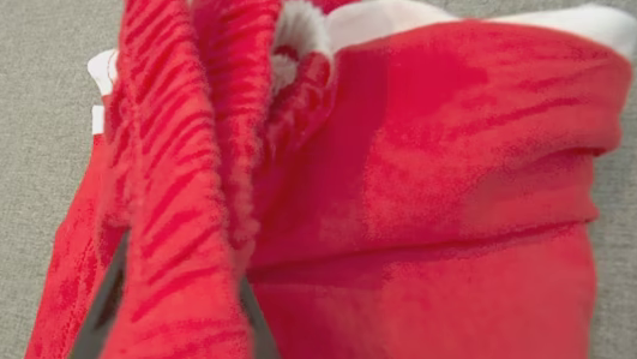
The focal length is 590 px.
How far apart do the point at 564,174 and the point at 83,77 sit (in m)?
0.20

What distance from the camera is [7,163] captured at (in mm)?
259

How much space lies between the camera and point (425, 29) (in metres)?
0.14

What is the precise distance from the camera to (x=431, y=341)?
0.416 ft

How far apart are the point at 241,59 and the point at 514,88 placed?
2.47 inches

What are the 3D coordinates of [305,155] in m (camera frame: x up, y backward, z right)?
(0.005, -0.123, -0.003)

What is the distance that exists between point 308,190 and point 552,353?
0.06 metres

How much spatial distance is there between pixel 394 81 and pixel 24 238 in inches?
7.15

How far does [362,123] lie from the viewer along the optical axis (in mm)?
127

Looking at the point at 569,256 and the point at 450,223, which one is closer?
the point at 450,223

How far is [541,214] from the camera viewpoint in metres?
0.14

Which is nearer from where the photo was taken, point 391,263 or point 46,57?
point 391,263

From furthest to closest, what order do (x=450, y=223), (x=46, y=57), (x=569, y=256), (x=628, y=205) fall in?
(x=46, y=57)
(x=628, y=205)
(x=569, y=256)
(x=450, y=223)

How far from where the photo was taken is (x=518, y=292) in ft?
0.45

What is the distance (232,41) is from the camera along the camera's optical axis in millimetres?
96

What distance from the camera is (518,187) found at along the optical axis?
0.452 feet

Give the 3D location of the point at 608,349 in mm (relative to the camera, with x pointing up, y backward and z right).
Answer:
(-40, -158, 65)

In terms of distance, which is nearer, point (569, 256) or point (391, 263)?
point (391, 263)

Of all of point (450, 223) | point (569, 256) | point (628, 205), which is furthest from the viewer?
point (628, 205)

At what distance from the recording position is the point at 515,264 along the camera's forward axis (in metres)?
0.14

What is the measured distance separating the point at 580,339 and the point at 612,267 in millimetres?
25

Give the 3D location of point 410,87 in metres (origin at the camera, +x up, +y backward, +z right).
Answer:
(0.019, -0.131, 0.018)
